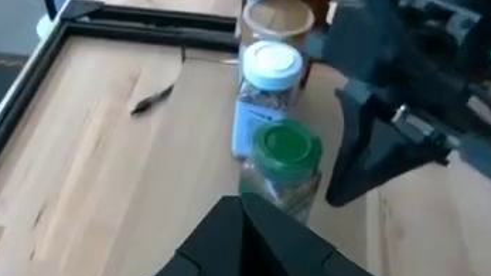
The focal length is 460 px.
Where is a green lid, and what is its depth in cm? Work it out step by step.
Pixel: (286, 142)
Opposite edges: (253, 150), (321, 150)
Size in the image = 321 - 253 = 68 px
Real size: about 4.3 cm
Depth = focal length * real size / size in the image = 460 * 4.3 / 68 = 29.1 cm
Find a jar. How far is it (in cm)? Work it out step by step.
Pixel: (273, 61)
Opposite edges: (236, 96), (290, 106)
Size in the image = sqrt((290 - 236)^2 + (106 - 96)^2) = 55 px
Real size: about 4.3 cm
Depth = focal length * real size / size in the image = 460 * 4.3 / 55 = 36.0 cm
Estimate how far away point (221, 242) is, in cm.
7.8
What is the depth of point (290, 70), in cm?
33.8
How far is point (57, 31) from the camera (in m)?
0.769
